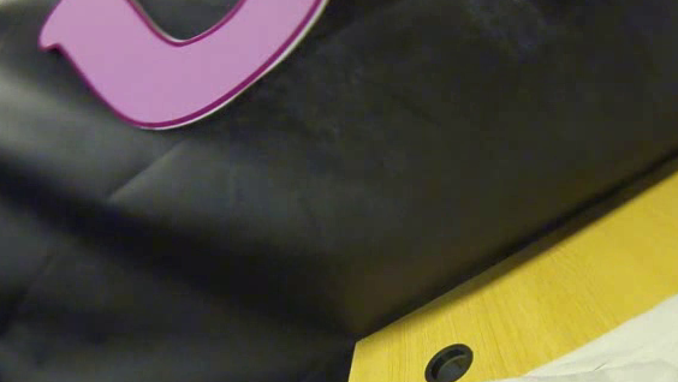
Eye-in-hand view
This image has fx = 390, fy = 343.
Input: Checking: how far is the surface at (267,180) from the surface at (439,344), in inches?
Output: 10
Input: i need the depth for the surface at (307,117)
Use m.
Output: 0.34
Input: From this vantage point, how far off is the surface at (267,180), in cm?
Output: 36
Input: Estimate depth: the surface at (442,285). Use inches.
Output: 16
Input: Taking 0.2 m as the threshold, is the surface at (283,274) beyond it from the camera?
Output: Yes.
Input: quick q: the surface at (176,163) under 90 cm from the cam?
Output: Yes.
